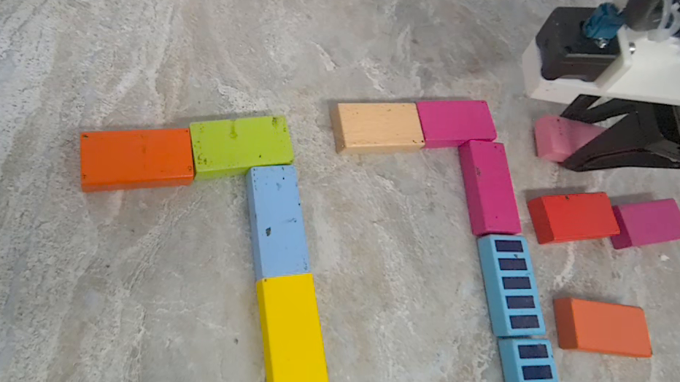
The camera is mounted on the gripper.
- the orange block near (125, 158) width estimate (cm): 3.0
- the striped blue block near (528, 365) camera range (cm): 29.4
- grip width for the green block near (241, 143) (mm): 31
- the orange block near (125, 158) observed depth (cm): 27.3
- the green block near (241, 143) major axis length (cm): 5.9
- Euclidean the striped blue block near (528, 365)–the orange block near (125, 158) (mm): 264
